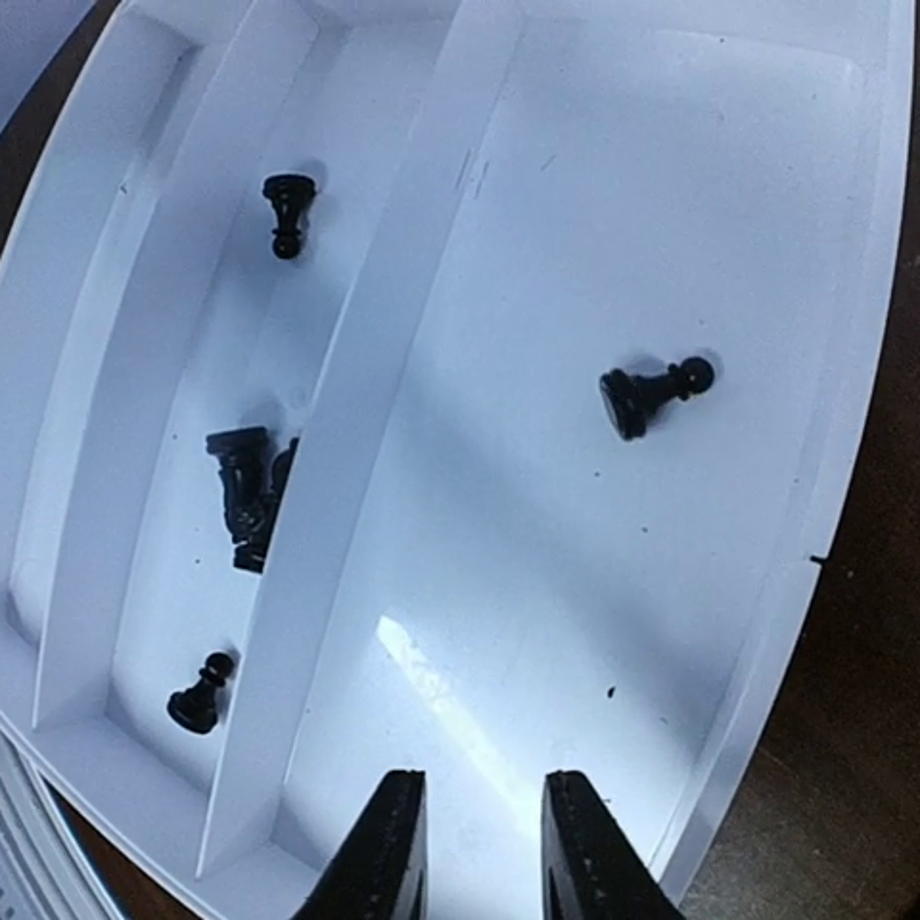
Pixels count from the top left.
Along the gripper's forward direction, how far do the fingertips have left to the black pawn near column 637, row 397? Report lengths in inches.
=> Approximately 2.7 in.
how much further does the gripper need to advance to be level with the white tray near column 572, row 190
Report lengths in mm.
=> Approx. 104 mm.
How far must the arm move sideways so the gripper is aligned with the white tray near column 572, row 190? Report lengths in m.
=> Close to 0.023 m to the right.
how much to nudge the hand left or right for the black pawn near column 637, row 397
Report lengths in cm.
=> Close to 3.4 cm to the right.
